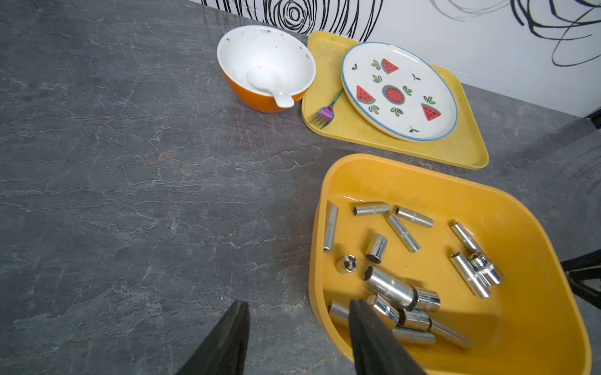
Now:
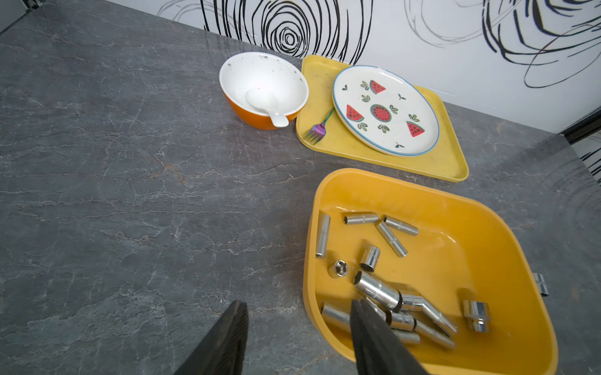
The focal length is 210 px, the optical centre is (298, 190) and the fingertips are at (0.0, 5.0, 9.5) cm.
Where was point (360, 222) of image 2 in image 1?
[370, 213]
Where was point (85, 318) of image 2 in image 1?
[75, 317]
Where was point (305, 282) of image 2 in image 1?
[312, 278]
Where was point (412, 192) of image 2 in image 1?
[428, 180]
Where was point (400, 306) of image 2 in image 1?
[415, 304]
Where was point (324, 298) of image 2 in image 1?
[332, 295]
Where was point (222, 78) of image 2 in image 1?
[220, 55]
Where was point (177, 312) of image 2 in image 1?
[175, 310]
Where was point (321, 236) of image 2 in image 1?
[328, 228]
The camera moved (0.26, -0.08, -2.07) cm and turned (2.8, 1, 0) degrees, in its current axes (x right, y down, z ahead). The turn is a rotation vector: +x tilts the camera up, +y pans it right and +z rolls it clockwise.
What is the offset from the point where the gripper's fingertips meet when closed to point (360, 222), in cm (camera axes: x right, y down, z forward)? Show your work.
Match in image 1: (370, 213)
Lens distortion: small
Corrected for the turn = (370, 213) rotated by (-2.8, -1, 0) degrees = (366, 223)
Disparity in x = 366 - 360 = 6 px, too small to triangulate
Depth ≈ 26.8 cm
Right of the camera ≈ 7.9 cm
Down from the camera ≈ 3.9 cm
From the fingertips = (right, down, depth) - fingertips = (7.9, 3.9, 26.8) - (0.0, 5.0, 9.5) = (7.9, -1.1, 17.3) cm
Between the fingers? no
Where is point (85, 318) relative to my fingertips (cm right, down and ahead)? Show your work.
Match in image 1: (75, 317)
Lens distortion: small
Corrected for the turn = (75, 317) rotated by (-2.8, -1, 0) degrees = (60, 334)
Disparity in x = 60 - 85 = -25 px
Pixels from centre = 60 - 298 = -238 px
Depth = (focal length × move right - pixels from centre × move ahead) / disparity = (210 × 0.26 - (-238) × (-2.07)) / (-25) = (54.6 - 492.66) / (-25) = -438.06 / (-25) = 17.5 cm
Right of the camera ≈ -17.8 cm
Down from the camera ≈ 10.1 cm
From the fingertips = (right, down, depth) - fingertips = (-17.8, 10.1, 17.5) - (0.0, 5.0, 9.5) = (-17.8, 5.1, 8.0) cm
Between the fingers? no
